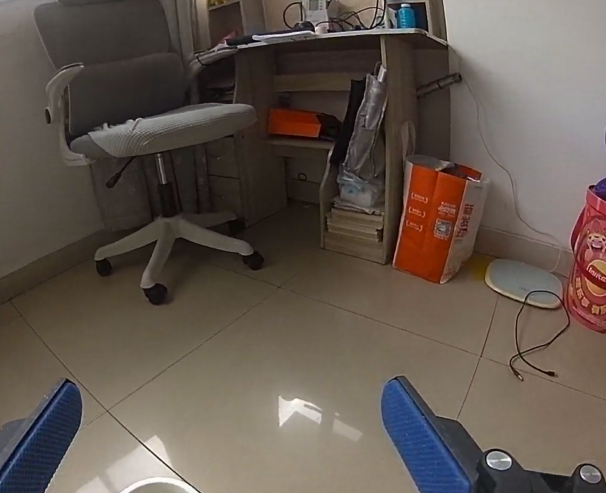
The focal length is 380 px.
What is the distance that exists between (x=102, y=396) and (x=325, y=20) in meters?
1.382

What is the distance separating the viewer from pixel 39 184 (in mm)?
1063

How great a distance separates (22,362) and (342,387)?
797mm

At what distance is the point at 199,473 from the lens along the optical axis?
0.535m

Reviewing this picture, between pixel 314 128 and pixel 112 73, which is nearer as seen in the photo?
pixel 112 73

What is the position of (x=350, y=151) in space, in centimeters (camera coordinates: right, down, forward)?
(14.3, -27.5, 107.6)

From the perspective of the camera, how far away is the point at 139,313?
955 mm

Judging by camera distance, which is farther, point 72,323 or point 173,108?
point 173,108

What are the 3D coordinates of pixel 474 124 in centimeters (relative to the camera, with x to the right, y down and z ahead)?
(56.8, -39.6, 109.5)

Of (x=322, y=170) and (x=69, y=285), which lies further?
(x=322, y=170)

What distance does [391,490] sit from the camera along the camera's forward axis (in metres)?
0.508

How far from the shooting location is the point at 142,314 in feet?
3.113

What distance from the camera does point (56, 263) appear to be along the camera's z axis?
1.162 m

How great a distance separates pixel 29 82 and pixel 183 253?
0.835 metres

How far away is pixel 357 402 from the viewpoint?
2.255ft

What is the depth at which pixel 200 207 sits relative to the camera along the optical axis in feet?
4.864

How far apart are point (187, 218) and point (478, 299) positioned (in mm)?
935
